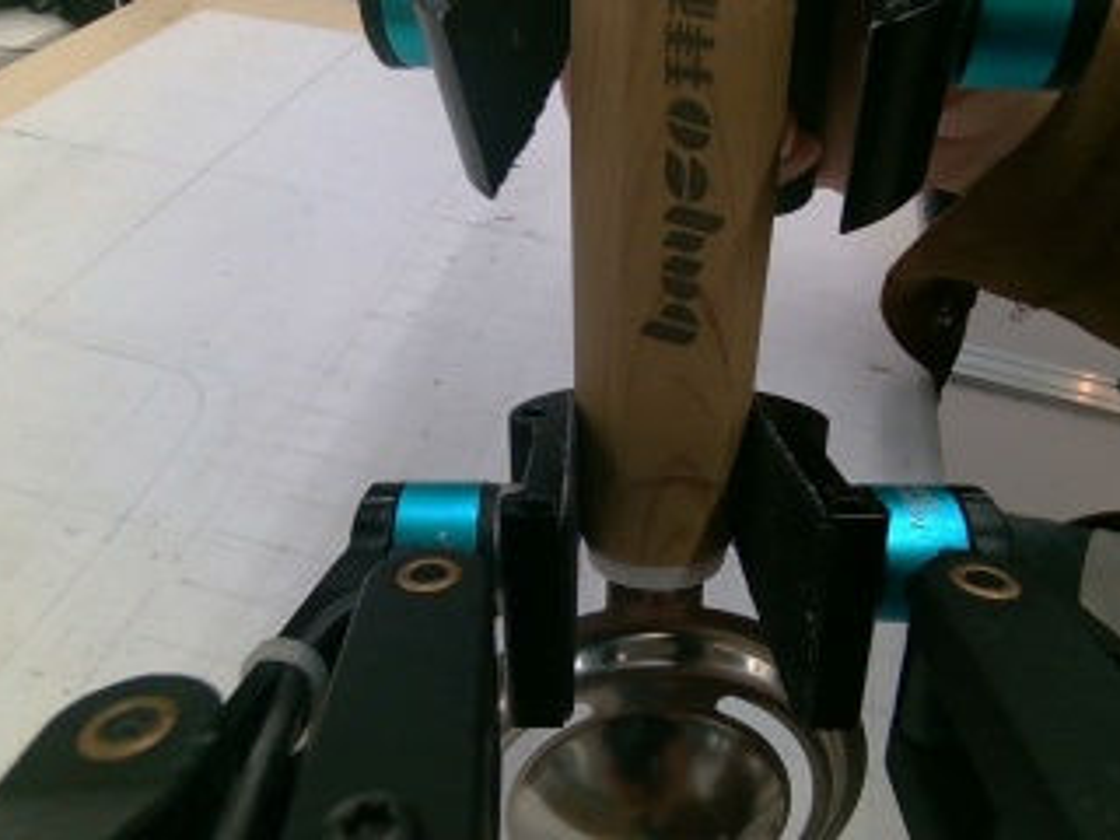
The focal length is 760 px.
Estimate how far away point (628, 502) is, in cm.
9.0
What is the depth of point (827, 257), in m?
0.383
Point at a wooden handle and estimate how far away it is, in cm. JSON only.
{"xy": [677, 61], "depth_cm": 7.1}
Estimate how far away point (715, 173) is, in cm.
7.7
